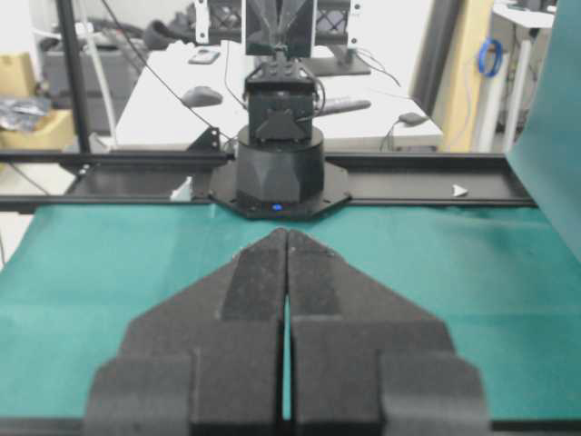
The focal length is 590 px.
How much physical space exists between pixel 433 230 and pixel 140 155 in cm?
46.8

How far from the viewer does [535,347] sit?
0.57 metres

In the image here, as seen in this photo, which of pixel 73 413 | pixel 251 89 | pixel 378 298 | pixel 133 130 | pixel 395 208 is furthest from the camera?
pixel 133 130

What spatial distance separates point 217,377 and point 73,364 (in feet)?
1.66

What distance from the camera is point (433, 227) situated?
775mm

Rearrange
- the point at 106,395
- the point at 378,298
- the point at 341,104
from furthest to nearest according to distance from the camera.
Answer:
the point at 341,104
the point at 378,298
the point at 106,395

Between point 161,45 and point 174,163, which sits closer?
point 174,163

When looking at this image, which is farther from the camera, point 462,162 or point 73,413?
point 462,162

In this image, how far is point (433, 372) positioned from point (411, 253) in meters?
0.65

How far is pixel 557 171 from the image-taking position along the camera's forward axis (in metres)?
0.71

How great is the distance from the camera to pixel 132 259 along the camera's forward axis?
27.28 inches

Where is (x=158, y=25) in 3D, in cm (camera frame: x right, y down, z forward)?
(-36.7, -57.4, 168.7)

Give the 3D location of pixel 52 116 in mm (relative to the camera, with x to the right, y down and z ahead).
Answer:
(-1278, -599, 3211)

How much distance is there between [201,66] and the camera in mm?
1486

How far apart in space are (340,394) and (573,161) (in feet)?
2.24

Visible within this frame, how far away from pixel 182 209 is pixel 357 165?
0.30 metres

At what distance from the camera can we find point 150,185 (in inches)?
34.28

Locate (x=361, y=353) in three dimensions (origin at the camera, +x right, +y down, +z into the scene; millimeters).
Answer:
(11, 18, 84)

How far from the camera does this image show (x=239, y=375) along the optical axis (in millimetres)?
82

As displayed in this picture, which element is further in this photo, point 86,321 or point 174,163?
point 174,163

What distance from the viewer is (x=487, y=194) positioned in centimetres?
86.0

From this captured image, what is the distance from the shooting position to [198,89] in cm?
123.4

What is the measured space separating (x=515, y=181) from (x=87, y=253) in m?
0.63
